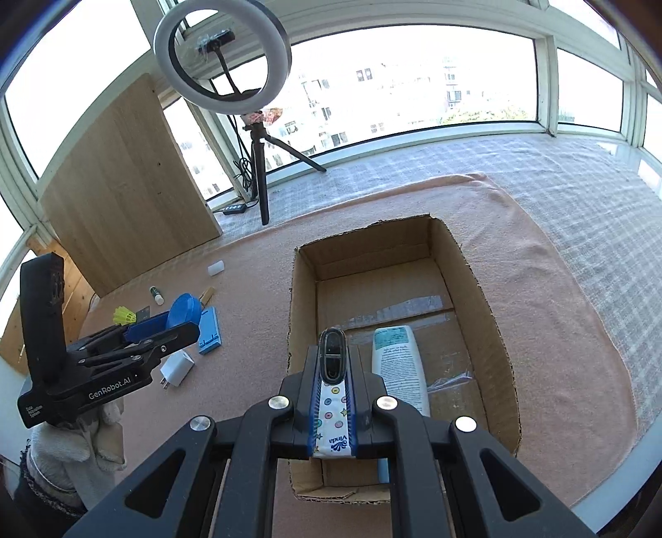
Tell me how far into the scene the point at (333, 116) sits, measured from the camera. 50 cm
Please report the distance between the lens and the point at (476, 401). 19 cm
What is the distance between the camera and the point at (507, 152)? 42 cm
